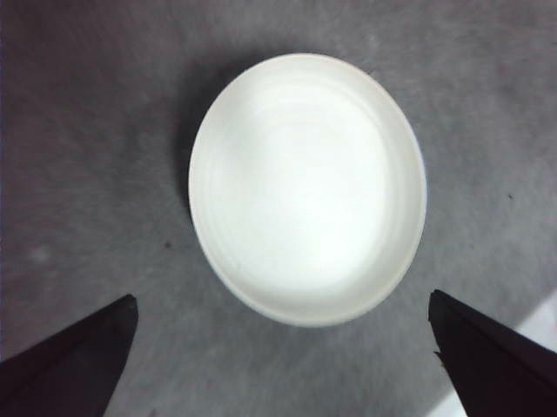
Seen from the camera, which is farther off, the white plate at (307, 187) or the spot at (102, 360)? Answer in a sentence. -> The more distant is the white plate at (307, 187).
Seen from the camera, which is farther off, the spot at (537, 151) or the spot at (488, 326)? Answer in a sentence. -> The more distant is the spot at (537, 151).
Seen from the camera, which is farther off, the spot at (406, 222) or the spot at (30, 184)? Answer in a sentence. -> The more distant is the spot at (406, 222).
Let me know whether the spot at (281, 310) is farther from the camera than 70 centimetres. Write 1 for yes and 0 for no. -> 0
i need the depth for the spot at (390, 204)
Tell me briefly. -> About 34.4 centimetres from the camera.
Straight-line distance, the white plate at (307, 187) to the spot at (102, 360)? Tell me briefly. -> Roughly 23.5 centimetres in a straight line.
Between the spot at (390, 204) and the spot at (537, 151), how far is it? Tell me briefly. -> 21.3 centimetres or so.
